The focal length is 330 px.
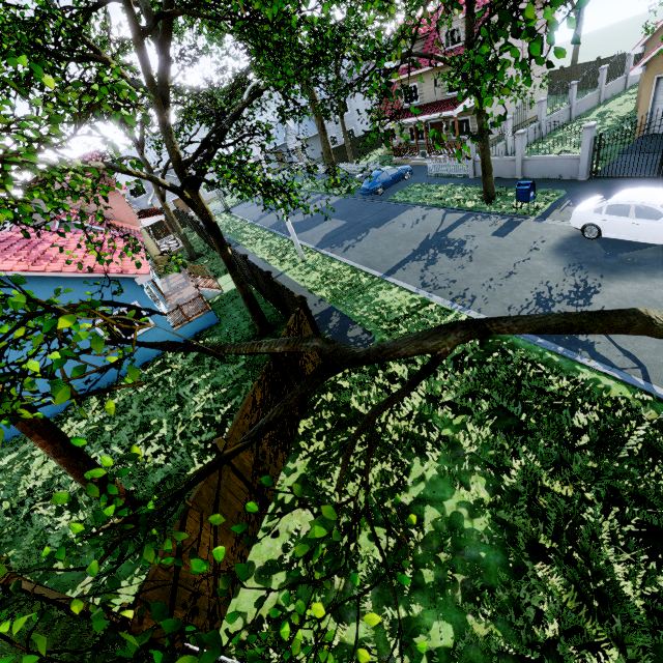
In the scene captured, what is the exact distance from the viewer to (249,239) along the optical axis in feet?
89.7

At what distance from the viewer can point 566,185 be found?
54.4 feet

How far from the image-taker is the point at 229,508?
696 centimetres

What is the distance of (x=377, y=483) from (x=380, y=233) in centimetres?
1536

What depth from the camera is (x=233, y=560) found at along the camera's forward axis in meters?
6.93

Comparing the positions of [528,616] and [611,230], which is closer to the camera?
[528,616]

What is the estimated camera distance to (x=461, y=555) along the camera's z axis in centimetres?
613

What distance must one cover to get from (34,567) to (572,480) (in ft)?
44.4

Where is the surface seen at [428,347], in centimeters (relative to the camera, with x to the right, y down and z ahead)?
(77, 13, 264)

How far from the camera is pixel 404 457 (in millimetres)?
8078

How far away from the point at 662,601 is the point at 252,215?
3598 centimetres

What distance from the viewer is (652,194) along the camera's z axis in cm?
1116

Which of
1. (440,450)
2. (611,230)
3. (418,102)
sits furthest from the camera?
(418,102)

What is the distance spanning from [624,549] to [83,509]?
13.5 meters

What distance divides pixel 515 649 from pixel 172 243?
33623 mm

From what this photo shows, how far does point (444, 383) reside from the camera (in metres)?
9.52

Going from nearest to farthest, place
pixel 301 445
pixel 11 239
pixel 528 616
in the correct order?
pixel 528 616 → pixel 301 445 → pixel 11 239

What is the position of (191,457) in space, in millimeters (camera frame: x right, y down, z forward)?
(-4499, 4034, 10625)

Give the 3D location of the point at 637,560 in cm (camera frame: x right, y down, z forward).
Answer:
(502, 376, 544)

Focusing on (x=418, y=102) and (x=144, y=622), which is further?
(x=418, y=102)

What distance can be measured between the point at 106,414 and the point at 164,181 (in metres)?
9.57

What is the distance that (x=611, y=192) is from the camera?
14711 mm
